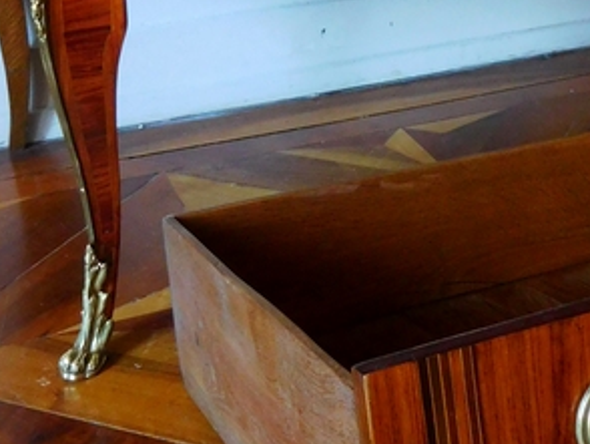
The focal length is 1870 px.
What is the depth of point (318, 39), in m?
2.042
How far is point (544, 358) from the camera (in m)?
1.042
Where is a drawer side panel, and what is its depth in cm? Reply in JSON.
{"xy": [277, 418], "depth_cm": 114.3}
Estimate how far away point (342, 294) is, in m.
1.339
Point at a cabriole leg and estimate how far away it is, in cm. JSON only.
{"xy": [83, 103], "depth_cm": 139.7}
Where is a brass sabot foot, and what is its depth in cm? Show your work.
Pixel: (89, 324)
Edges: (75, 382), (93, 248)
Span in the image = √((93 − 75)² + (382 − 248)²) = 135 px
Real span ≈ 10.6 cm
Distance from the camera = focal length × real span ÷ span in the image = 1870 × 10.6 ÷ 135 = 146.8 cm
